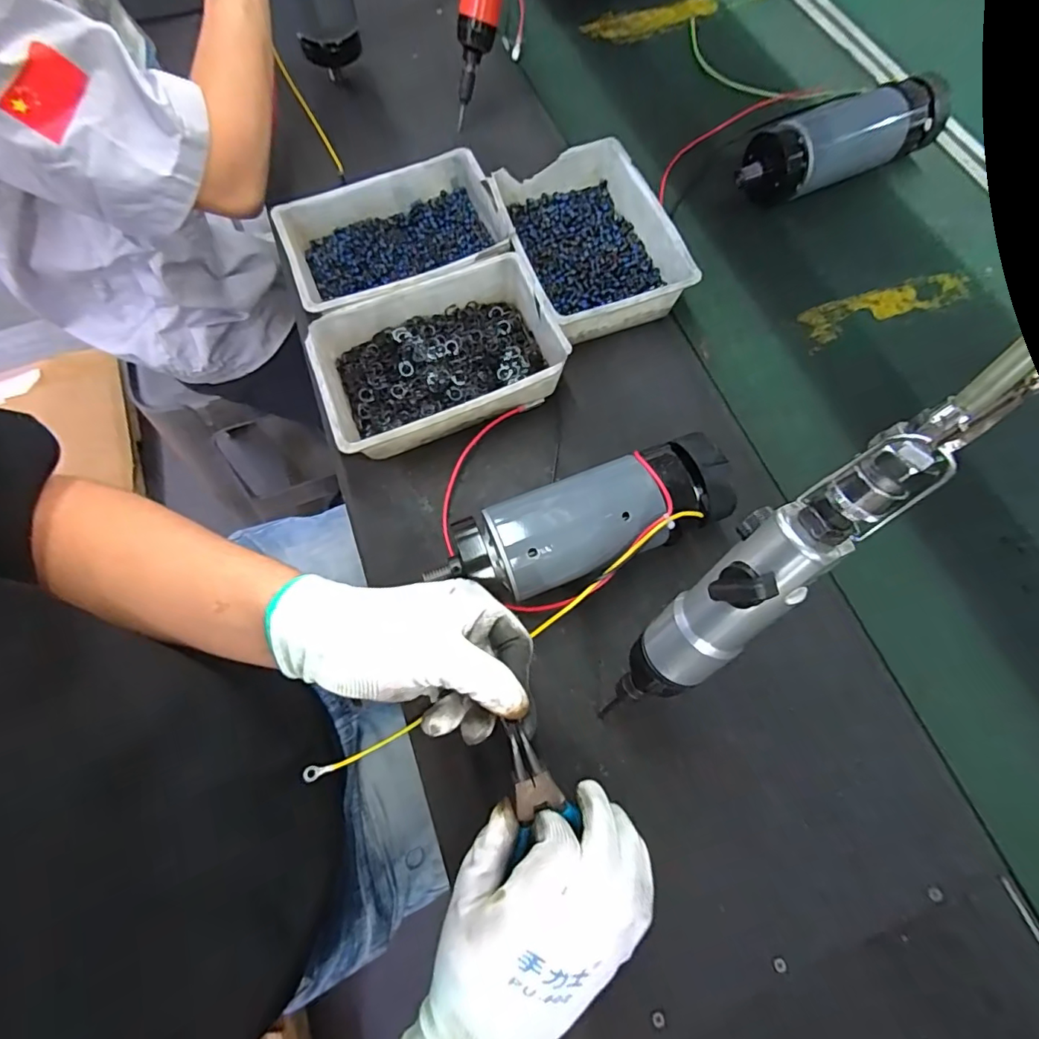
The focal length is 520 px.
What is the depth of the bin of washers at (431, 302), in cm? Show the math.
Opposite edges: (323, 411), (562, 332)
Physical span: about 22.2 cm
Apparent span = sqrt((562 - 323)^2 + (411 - 332)^2) = 252 px
Depth = focal length * physical span / apparent span = 520 * 22.2 / 252 = 45.8 cm
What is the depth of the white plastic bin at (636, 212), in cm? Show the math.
Opposite edges: (561, 153), (648, 322)
Physical span: about 18.7 cm
Apparent span = sqrt((648 - 561)^2 + (322 - 153)^2) = 190 px
Depth = focal length * physical span / apparent span = 520 * 18.7 / 190 = 51.2 cm
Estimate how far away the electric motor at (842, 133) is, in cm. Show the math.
Opposite edges: (735, 178), (950, 99)
Physical span: about 24.9 cm
Apparent span = sqrt((950 - 735)^2 + (178 - 99)^2) = 229 px
Depth = focal length * physical span / apparent span = 520 * 24.9 / 229 = 56.5 cm
